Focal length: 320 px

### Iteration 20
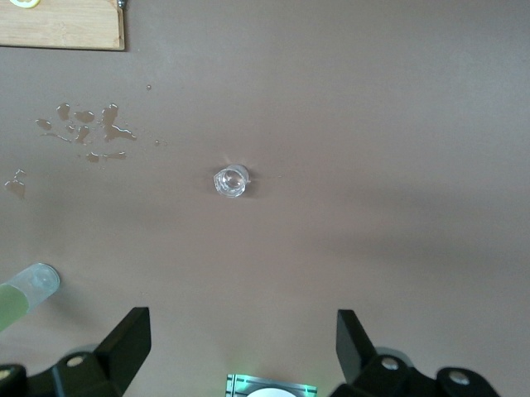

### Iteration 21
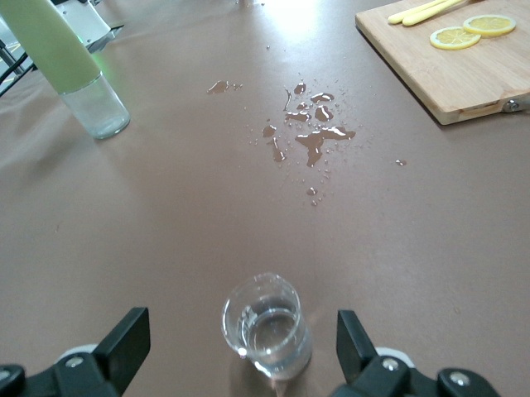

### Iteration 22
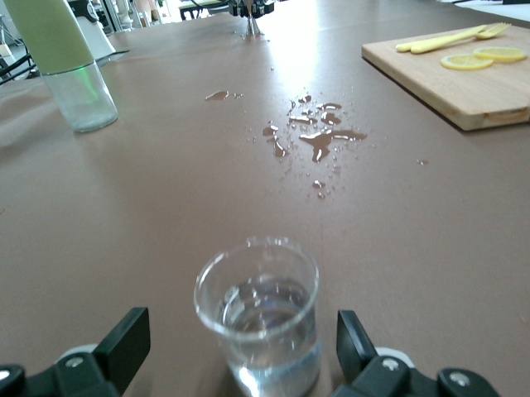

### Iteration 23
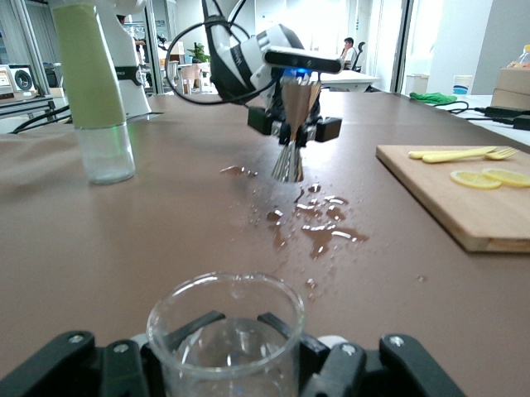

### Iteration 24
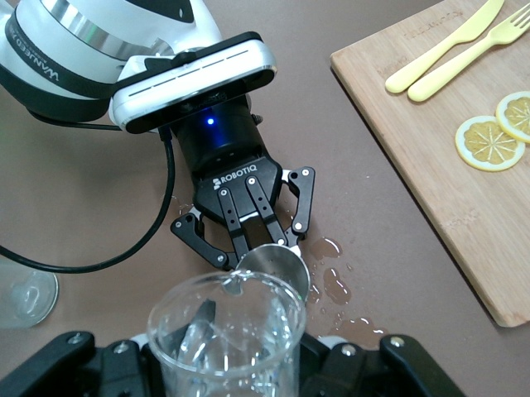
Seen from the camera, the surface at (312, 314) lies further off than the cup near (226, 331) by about 16.5 centimetres.
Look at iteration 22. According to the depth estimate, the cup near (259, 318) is 17.7 centimetres from the camera.
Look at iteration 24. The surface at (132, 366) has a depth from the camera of 9.4 centimetres.
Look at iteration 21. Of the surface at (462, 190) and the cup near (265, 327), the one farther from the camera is the surface at (462, 190).
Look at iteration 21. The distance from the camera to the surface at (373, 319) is 22.5 centimetres.
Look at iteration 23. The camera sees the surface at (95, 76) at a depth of 42.8 centimetres.
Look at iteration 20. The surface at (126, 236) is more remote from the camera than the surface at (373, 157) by 8.1 centimetres.
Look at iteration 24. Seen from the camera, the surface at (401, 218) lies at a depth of 31.8 centimetres.
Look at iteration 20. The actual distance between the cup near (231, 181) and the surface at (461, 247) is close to 42.8 centimetres.
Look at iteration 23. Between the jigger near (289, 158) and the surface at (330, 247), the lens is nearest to the surface at (330, 247).
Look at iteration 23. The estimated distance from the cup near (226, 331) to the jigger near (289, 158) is 29.9 centimetres.
